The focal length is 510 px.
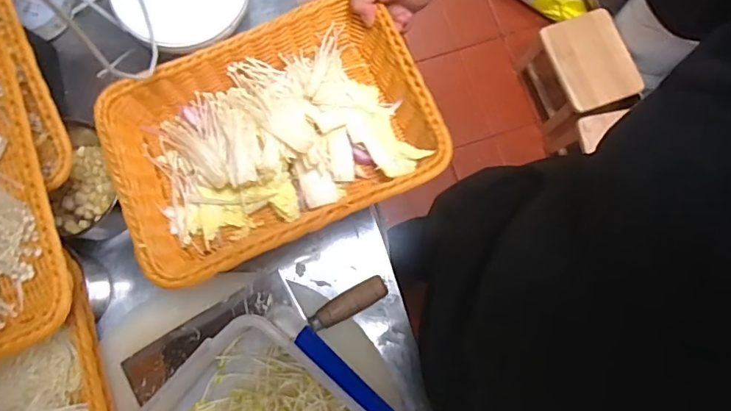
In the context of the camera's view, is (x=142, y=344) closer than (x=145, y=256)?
No

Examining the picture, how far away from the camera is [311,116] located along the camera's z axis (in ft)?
1.846

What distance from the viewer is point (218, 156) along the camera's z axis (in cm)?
56.6

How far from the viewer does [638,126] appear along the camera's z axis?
0.329m

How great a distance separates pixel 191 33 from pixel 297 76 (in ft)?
0.522

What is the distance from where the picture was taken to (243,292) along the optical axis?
0.657 m

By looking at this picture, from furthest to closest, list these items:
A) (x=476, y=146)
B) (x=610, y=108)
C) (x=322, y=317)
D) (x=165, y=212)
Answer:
(x=476, y=146)
(x=610, y=108)
(x=322, y=317)
(x=165, y=212)

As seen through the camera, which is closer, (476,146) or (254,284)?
(254,284)

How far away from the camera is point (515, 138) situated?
1.646 m

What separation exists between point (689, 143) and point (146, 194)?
1.666ft

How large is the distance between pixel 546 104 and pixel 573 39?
227 millimetres

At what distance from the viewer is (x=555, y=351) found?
38.4 cm

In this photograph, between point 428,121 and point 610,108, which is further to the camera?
point 610,108

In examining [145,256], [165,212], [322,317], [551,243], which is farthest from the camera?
[322,317]

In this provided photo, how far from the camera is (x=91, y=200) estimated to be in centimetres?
72.7

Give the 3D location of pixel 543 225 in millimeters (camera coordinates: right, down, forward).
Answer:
(138, 15, 408)

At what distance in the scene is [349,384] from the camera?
1.838 feet

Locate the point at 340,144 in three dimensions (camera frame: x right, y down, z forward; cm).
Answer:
(-2.8, -6.8, 56.7)

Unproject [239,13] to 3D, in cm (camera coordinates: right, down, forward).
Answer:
(-16.1, -24.5, 63.8)

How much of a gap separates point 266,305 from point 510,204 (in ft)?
1.086

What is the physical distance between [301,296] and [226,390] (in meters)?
0.142

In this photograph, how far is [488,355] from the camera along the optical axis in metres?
0.408

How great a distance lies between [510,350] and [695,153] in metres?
0.196
